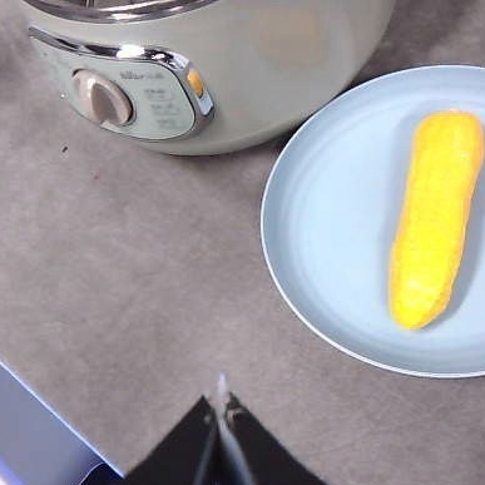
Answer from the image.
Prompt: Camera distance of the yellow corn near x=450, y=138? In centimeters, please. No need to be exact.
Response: ~32 centimeters

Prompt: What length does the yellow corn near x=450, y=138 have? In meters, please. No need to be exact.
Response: ~0.13 meters

